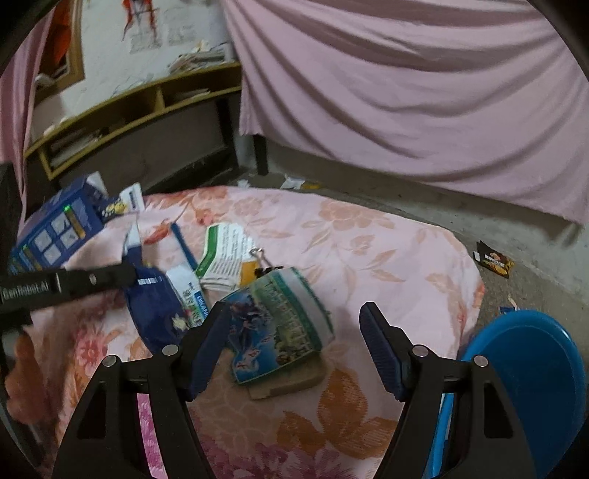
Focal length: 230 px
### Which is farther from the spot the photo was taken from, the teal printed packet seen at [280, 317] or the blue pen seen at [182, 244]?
blue pen

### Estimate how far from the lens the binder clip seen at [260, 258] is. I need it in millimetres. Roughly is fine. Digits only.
198

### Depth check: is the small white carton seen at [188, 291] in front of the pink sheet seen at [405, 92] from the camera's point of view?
Yes

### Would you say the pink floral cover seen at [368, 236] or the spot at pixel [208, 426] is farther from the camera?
pink floral cover seen at [368, 236]

